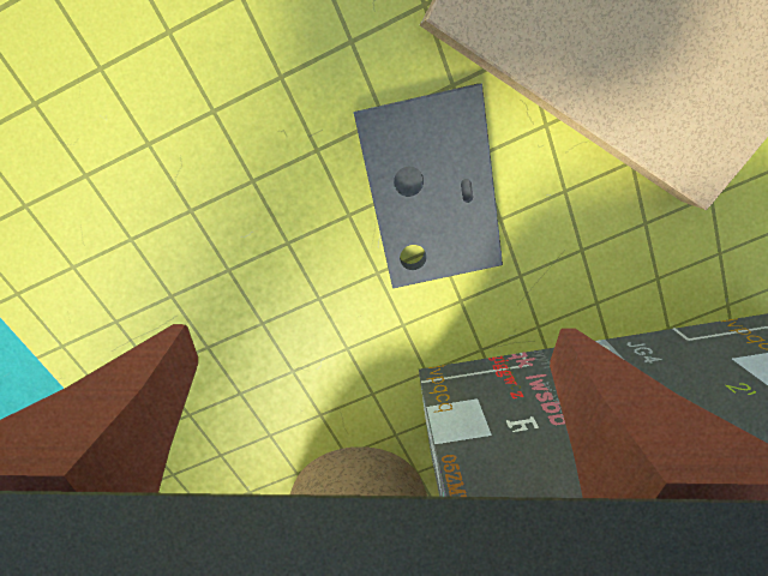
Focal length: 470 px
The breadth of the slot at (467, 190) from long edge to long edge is 0.2 in.
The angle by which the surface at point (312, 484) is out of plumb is 7 deg.
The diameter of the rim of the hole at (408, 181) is 0.5 in.
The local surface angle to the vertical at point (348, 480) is 6 deg.
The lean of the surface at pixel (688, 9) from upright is 90 deg.
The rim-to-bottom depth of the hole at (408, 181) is 0.2 in.
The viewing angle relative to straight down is 24 deg.
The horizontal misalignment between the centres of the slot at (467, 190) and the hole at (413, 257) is 1.4 in.
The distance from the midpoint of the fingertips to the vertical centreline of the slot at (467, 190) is 1.8 in.
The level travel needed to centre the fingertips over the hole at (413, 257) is 0.9 in.
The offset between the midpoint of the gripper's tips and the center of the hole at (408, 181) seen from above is 1.1 in.
